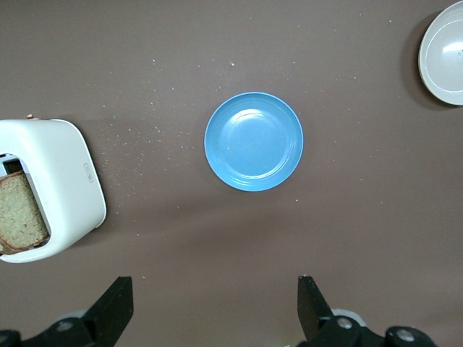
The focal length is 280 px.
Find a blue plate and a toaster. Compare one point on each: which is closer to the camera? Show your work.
Blue plate: at (253, 141), depth ≈ 57.5 cm
Toaster: at (65, 174), depth ≈ 46.3 cm
Comparison: 46.3 < 57.5
Closer: toaster
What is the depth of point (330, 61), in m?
0.56
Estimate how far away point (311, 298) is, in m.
0.12
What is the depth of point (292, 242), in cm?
62.5
